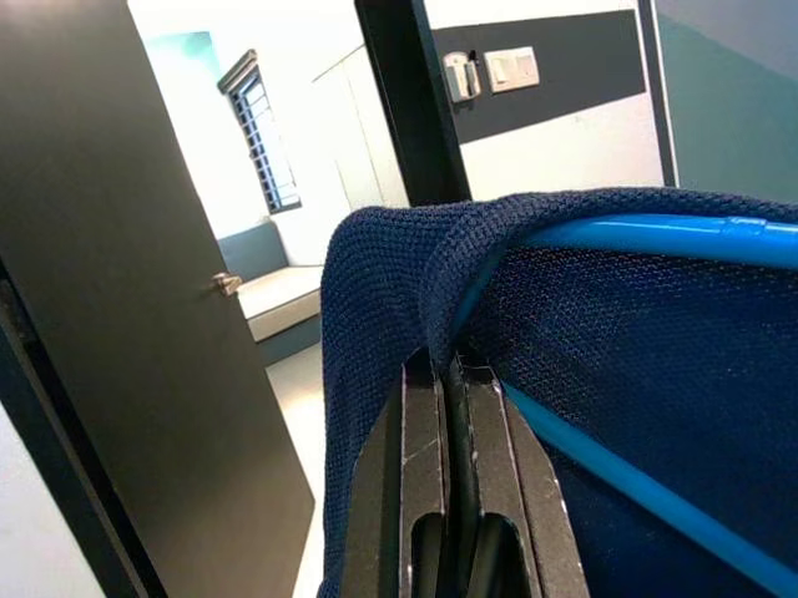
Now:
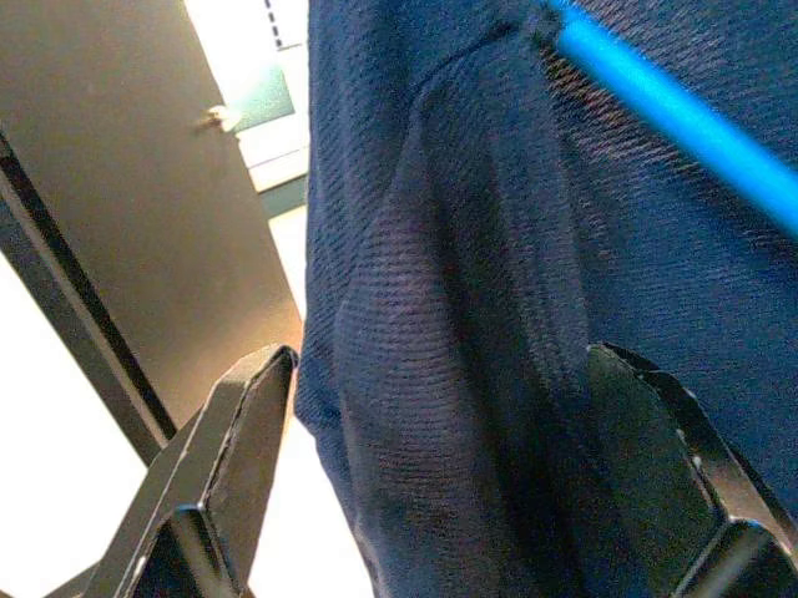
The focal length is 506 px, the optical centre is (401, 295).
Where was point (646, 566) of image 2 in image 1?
on the gripper
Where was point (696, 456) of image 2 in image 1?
on the gripper
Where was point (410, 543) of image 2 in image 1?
out of view
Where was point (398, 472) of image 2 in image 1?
out of view
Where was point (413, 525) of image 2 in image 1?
out of view
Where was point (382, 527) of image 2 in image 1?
out of view
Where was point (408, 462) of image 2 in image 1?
out of view
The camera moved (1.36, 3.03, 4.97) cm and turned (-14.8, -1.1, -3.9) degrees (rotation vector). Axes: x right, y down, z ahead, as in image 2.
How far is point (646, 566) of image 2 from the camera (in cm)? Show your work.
In image 1: it moves with the camera, so can't triangulate
Estimated depth ≈ 8.2 cm
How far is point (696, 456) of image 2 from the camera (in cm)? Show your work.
In image 1: it moves with the camera, so can't triangulate
Estimated depth ≈ 7.1 cm
